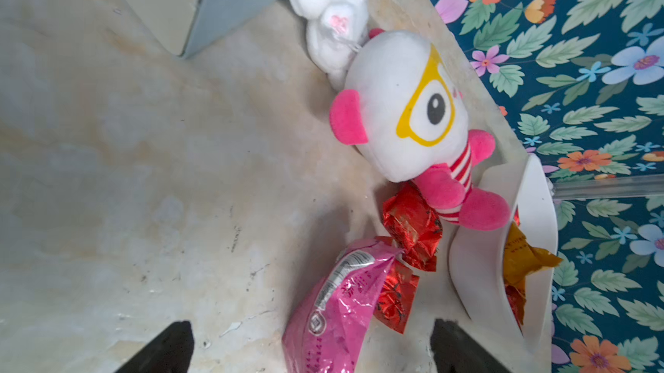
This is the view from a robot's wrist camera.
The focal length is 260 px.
Q: If someone viewed this photo upside down, would the plush doll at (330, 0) look lower than the red sachet at (412, 224) to them? Return JSON.
A: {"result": "yes"}
Q: After giving the photo a quarter turn to the right, is the gripper above or below the red sachet at (412, 224)? Return JSON.
A: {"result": "above"}
